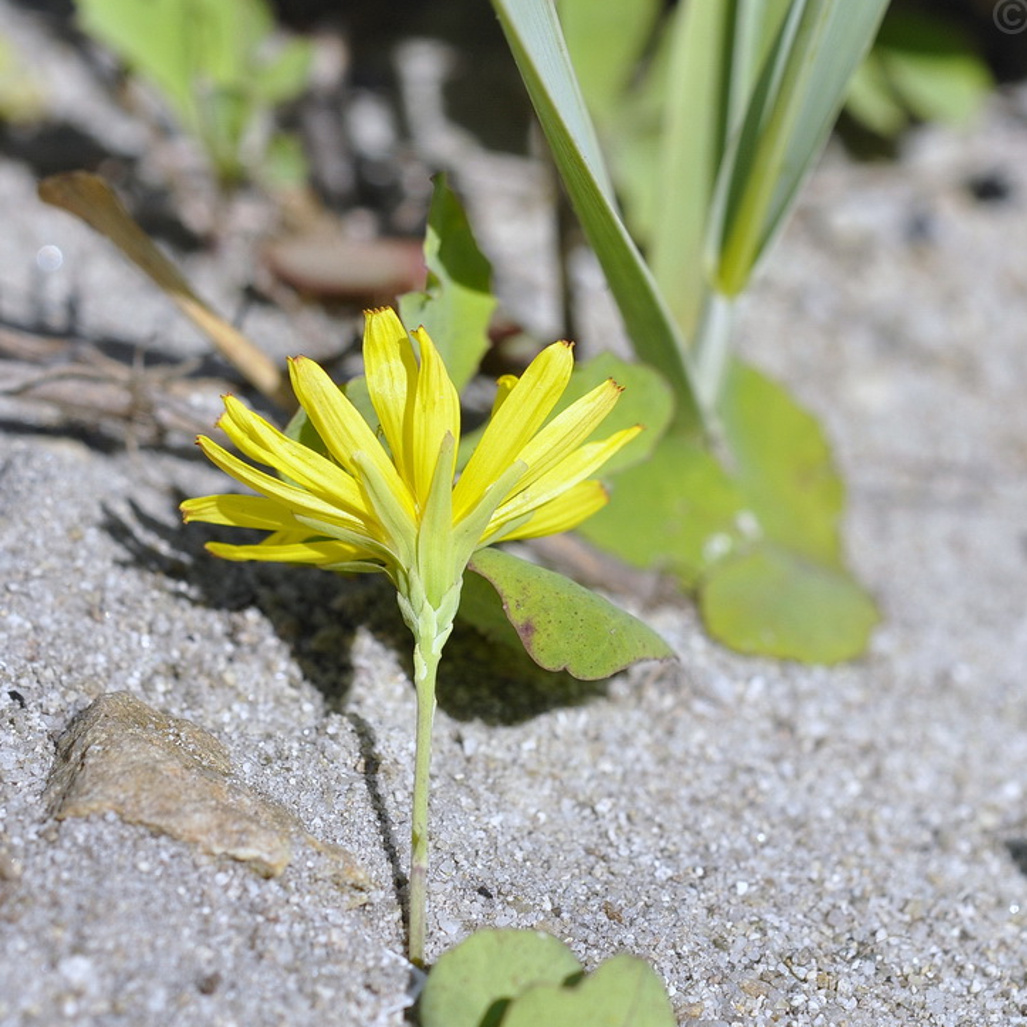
Report the longest visible dimension of the thin plant stalk @ [419, 810]. In centimetres, please.
Answer: 2.2 cm
Report the longest visible dimension of the yellow flower @ [414, 495]. In centimetres, please.
Answer: 4.2 cm
is the yellow flower @ [414, 495] over 5 cm wide
Answer yes or no.
Answer: no
